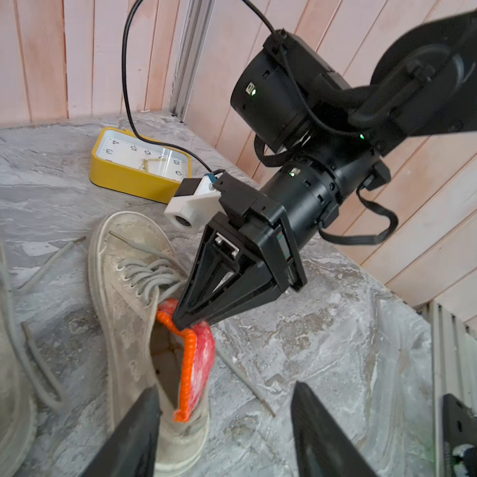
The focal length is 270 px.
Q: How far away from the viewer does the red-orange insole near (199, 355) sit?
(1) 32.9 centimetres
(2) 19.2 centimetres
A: 2
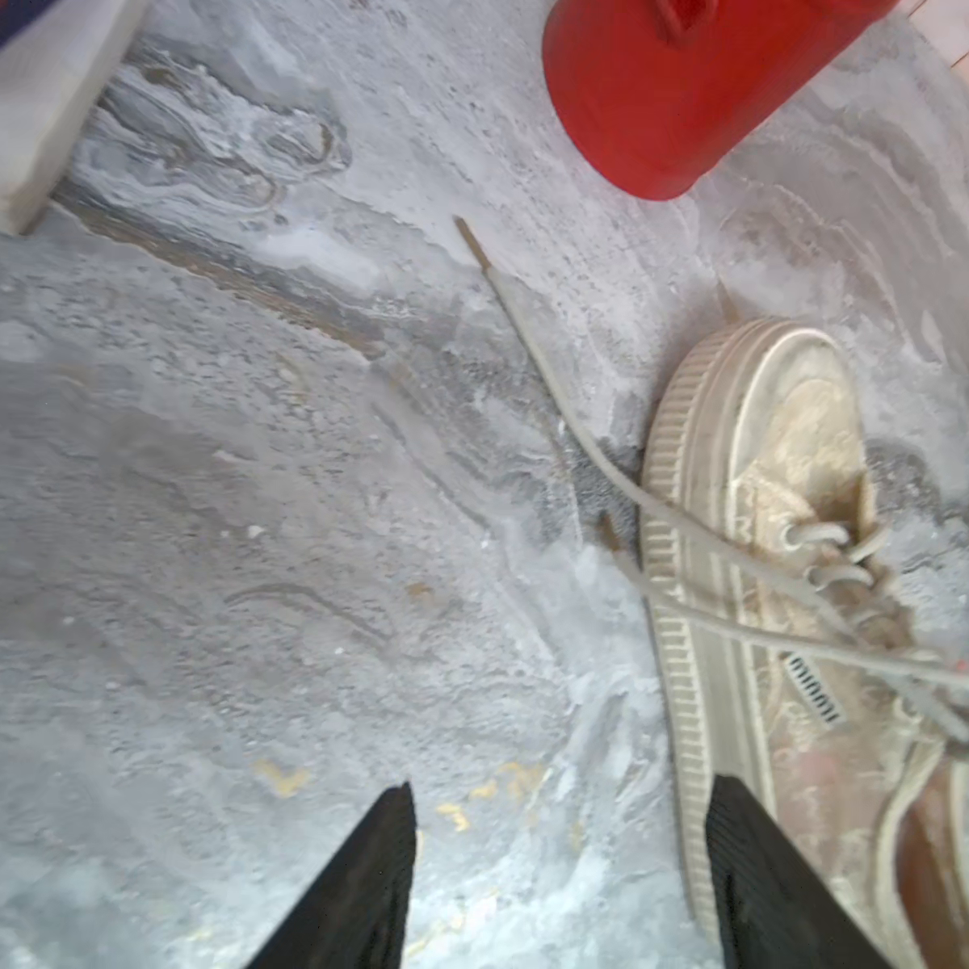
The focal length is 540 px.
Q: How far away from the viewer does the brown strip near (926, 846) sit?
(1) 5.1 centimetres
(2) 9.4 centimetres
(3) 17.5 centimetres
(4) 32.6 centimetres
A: 3
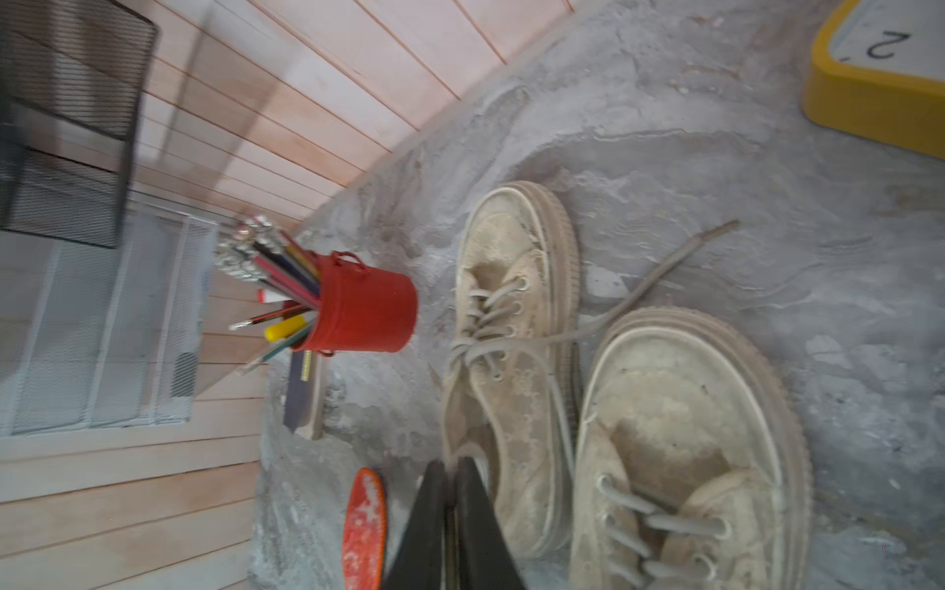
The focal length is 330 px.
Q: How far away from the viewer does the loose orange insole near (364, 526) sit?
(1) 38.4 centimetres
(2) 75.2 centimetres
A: 1
